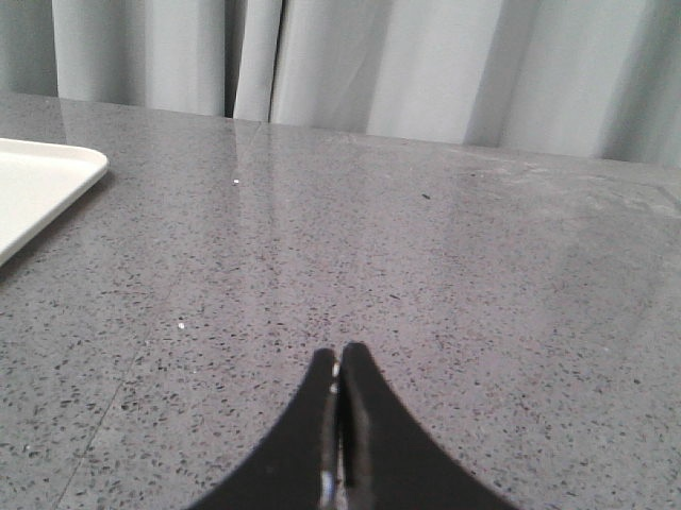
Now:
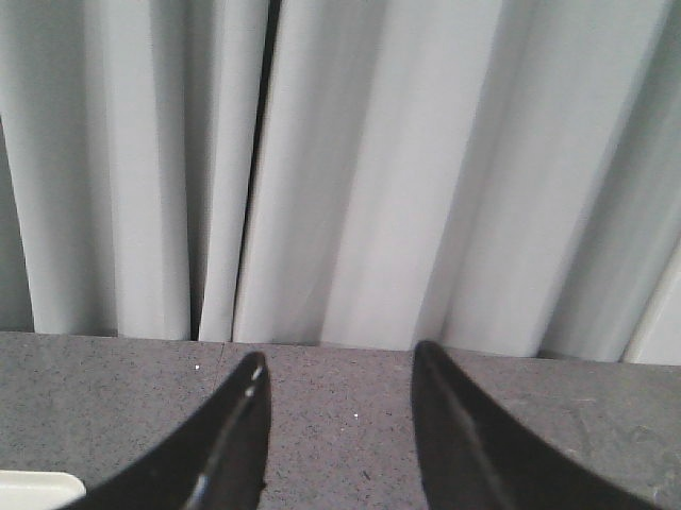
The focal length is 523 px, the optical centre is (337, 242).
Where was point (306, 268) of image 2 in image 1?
[353, 38]
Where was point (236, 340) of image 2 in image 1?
[274, 121]
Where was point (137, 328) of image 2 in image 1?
[167, 104]
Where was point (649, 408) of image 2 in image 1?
out of view
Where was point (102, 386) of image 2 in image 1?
[129, 128]
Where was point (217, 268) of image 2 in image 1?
[256, 19]
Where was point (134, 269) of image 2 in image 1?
[166, 20]
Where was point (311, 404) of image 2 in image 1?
[358, 159]
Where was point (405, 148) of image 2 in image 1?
out of view
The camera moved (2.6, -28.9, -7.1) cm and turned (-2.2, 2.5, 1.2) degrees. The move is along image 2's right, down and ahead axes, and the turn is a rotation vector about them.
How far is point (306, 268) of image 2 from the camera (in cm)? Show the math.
Match in image 1: (353, 38)
Lens distortion: small
Corrected for the turn = (353, 38) rotated by (2.2, -2.5, -1.2) degrees = (326, 14)
Shift in y = 14 - 268 = -254 px
Pixels from centre = 14 - 242 = -228 px
Depth = (focal length · move down - pixels from centre · move ahead) / shift = (523 · (-28.9) - (-228) · (-7.1)) / (-254) = (-15114.7 - 1618.8) / (-254) = -16733.5 / (-254) = 65.9 cm
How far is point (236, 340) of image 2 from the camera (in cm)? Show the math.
Match in image 1: (274, 121)
Lens distortion: small
Corrected for the turn = (274, 121) rotated by (2.2, -2.5, -1.2) degrees = (247, 100)
Shift in y = 100 - 340 = -240 px
Pixels from centre = 100 - 242 = -142 px
Depth = (focal length · move down - pixels from centre · move ahead) / shift = (523 · (-28.9) - (-142) · (-7.1)) / (-240) = (-15114.7 - 1008.2) / (-240) = -16122.9 / (-240) = 67.2 cm
